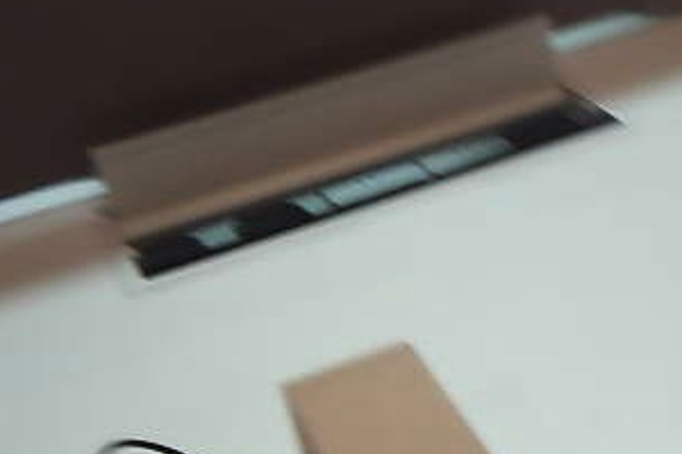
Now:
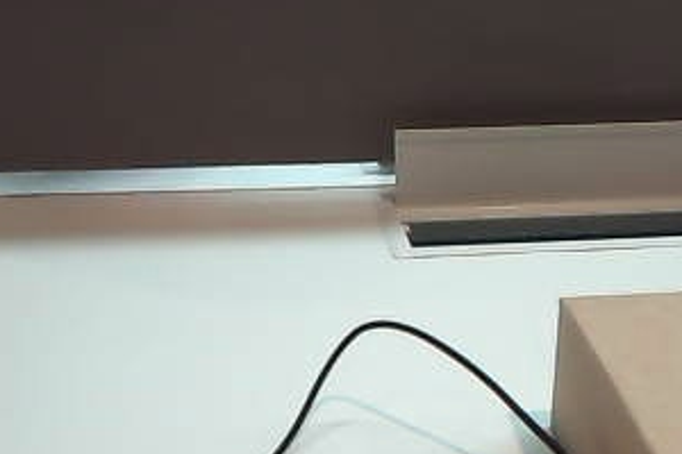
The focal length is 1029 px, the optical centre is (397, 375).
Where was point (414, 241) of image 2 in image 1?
[147, 269]
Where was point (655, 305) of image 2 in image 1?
[367, 375]
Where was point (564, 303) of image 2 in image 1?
[287, 391]
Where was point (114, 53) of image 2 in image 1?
out of view
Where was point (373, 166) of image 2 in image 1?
[84, 178]
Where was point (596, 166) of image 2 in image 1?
[302, 134]
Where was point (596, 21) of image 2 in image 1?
out of view
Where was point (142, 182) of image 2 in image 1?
out of view
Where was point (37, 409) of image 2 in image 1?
out of view
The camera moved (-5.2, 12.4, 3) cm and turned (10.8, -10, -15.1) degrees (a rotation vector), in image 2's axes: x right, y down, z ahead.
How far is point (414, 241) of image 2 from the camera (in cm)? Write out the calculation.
Same point in image 1: (147, 269)
Lens distortion: small
With the camera's turn undone = (147, 269) rotated by (-10.8, 10, 15.1) degrees = (340, 426)
Parallax in y = 426 - 241 = 185 px
Pixels from centre = 426 - 375 = 51 px
Depth = (focal length * move down - pixels from centre * move ahead) / parallax = (1029 * 12.4 - 51 * 3) / 185 = (12759.6 - 153) / 185 = 12606.6 / 185 = 68.1 cm
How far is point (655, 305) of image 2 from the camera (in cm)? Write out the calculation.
Same point in image 1: (367, 375)
Lens distortion: small
With the camera's turn undone = (367, 375) rotated by (-10.8, 10, 15.1) degrees = (522, 586)
Parallax in y = 586 - 305 = 281 px
Pixels from centre = 586 - 375 = 211 px
Depth = (focal length * move down - pixels from centre * move ahead) / parallax = (1029 * 12.4 - 211 * 3) / 281 = (12759.6 - 633) / 281 = 12126.6 / 281 = 43.2 cm
